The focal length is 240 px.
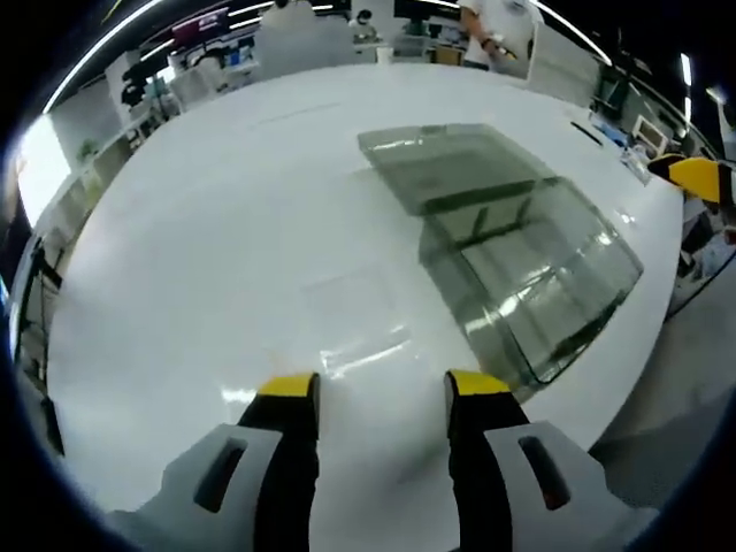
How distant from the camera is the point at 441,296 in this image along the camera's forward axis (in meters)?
0.155

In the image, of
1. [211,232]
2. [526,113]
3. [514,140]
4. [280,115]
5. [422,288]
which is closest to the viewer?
[422,288]

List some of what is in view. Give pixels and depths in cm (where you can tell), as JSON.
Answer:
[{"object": "thin transparent sheet", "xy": [351, 316]}, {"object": "fixture", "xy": [523, 276], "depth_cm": 16.2}, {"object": "table", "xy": [207, 253], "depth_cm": 17.8}]

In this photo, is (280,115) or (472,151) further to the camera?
(280,115)

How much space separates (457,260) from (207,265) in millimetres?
191

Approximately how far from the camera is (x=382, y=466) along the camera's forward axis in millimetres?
96

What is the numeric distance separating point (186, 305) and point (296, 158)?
0.203 metres

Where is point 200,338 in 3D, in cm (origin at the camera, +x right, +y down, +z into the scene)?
(-12.6, 5.0, 13.4)

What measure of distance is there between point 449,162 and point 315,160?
0.147 m

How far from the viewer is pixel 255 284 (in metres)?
0.161

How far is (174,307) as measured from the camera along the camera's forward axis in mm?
147

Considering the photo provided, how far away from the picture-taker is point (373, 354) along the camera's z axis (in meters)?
0.134

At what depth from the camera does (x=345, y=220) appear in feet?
0.642

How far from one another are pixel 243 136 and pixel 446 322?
0.413m

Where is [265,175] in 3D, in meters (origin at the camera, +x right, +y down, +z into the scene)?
(-0.128, -0.104, 0.242)

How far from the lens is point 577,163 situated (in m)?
0.294

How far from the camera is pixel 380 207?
0.672 ft

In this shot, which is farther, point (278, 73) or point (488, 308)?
point (278, 73)
